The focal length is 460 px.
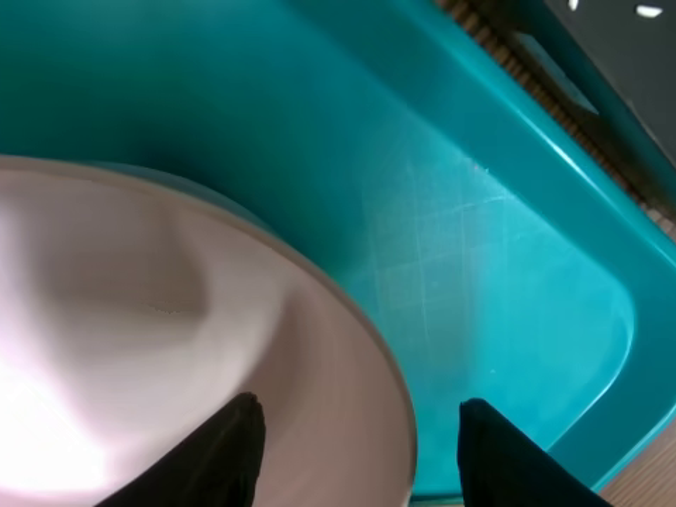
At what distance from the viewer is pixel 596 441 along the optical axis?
0.522ft

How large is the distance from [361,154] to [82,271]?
7.0cm

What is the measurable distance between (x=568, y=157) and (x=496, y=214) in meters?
0.026

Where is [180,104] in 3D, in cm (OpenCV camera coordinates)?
(-3.3, -3.1, 9.9)

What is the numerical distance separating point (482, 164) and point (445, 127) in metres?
0.015

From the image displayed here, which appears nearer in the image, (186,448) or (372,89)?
(186,448)

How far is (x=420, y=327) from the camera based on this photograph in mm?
133

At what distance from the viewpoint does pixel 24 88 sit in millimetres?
93

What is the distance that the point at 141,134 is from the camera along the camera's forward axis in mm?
100

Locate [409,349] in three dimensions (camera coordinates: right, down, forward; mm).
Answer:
(21, 29, 136)

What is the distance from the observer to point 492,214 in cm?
12.2

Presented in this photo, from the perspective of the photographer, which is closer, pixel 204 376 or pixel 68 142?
pixel 68 142

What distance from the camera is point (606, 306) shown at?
0.469ft

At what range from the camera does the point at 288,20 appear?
0.095 metres

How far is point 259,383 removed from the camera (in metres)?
0.127

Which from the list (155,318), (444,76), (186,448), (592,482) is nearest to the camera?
(186,448)

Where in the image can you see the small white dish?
(95, 324)
